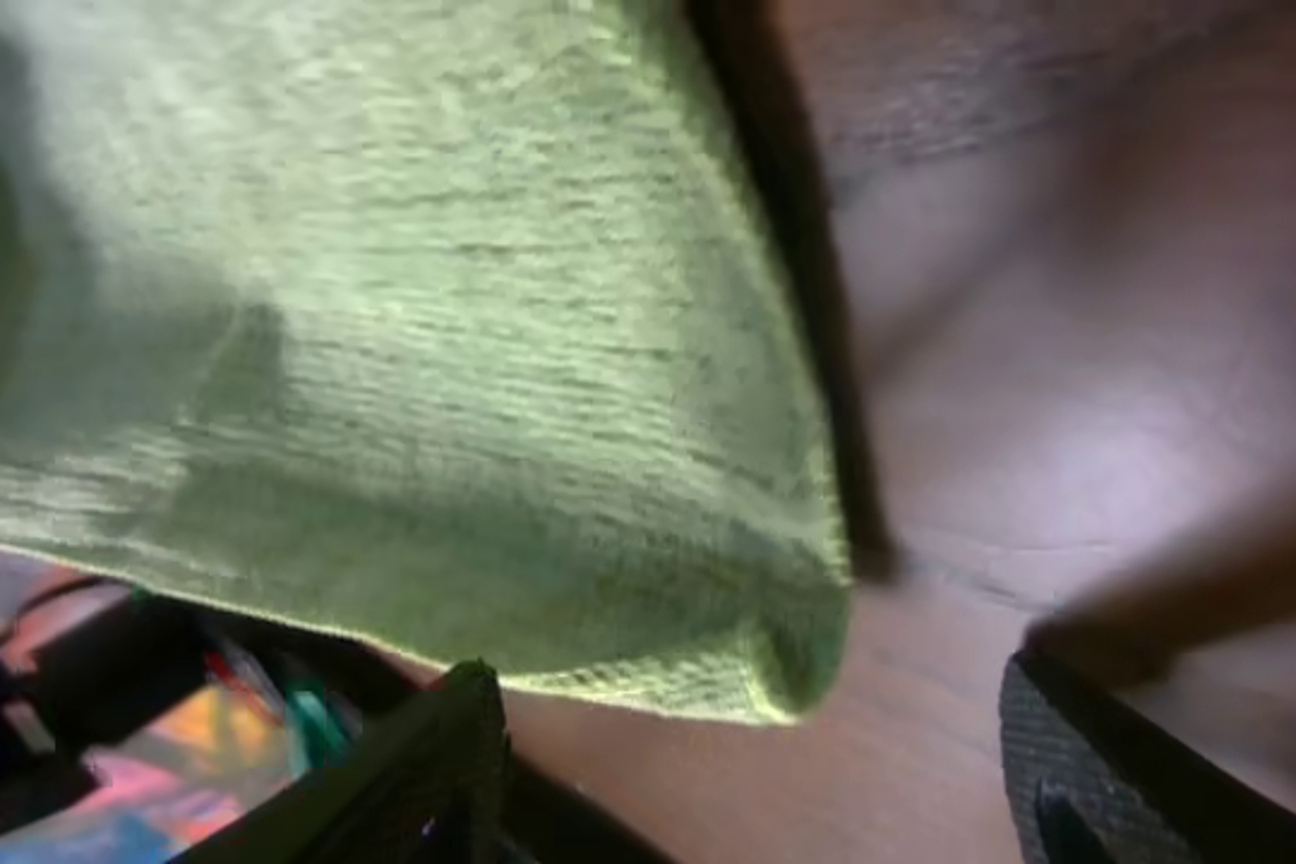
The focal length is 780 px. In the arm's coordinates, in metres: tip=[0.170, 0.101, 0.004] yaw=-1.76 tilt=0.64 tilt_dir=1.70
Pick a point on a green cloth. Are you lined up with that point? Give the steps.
Green cloth: at (402, 399)
Spot straight below the gripper: (799, 639)
Gap right in the image ≈ -0.084 m
Gap up in the image ≈ 0.007 m
Image right, in the arm's axes = (cos(yaw), sin(yaw)) = (cos(-1.76), sin(-1.76)) = (-0.188, -0.982)
Image up, in the arm's axes = (-sin(yaw), cos(yaw)) = (0.982, -0.188)
Move = gap right × image right + gap up × image up = -0.084 × (-0.188, -0.982) + 0.007 × (0.982, -0.188) = (0.023, 0.081) m
Goal = tip + move = (0.170, 0.101) + (0.023, 0.081) = (0.193, 0.182) m
Distance to move = √(0.023² + 0.081²) = 0.084 m
Lined up (within 0.02 m)? 0.084 ≥ 0.02, so no
